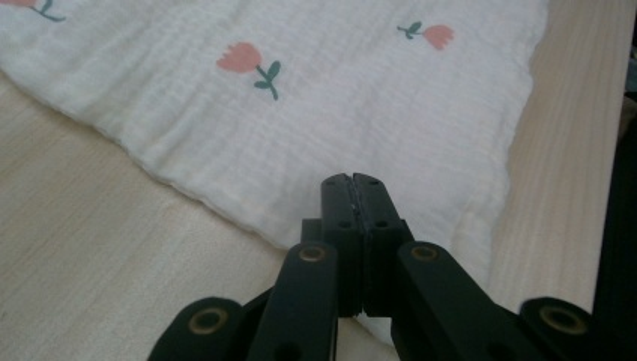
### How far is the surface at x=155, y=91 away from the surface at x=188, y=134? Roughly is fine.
Roughly 23 mm.

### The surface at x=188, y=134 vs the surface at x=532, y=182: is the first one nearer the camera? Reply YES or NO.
YES.

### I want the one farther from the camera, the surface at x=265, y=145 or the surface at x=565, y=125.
The surface at x=565, y=125.

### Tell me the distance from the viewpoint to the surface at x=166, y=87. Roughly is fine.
Roughly 124 mm.

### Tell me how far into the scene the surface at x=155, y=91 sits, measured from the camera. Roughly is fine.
Roughly 123 mm.

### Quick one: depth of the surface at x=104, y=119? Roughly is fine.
Roughly 114 mm.

